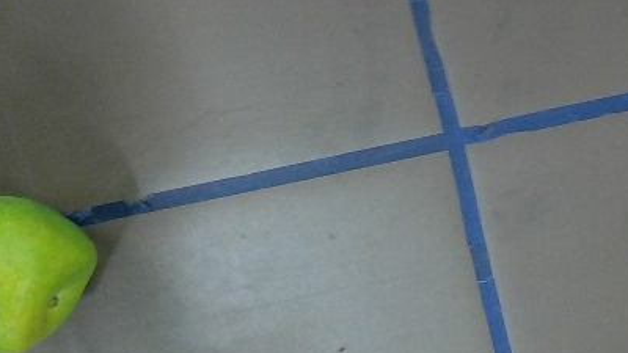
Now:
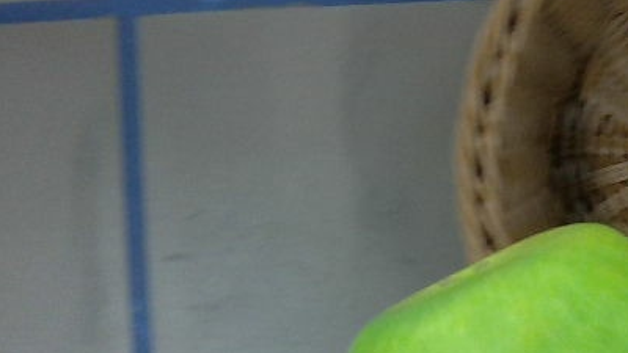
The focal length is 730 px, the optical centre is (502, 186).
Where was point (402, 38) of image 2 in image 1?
out of view
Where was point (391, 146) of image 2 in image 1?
out of view
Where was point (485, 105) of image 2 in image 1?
out of view
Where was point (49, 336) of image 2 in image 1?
[329, 7]
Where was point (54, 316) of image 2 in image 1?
out of view
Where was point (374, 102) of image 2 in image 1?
out of view
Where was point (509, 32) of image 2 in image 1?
out of view
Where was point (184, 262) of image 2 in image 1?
out of view
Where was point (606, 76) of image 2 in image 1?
out of view
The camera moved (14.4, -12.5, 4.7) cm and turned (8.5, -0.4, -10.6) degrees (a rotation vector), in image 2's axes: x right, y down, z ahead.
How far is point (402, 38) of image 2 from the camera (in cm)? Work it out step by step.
Match in image 1: out of view, so can't triangulate
Depth ~ 33.4 cm
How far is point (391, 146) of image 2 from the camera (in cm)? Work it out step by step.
Match in image 1: out of view, so can't triangulate
Depth ~ 33.8 cm
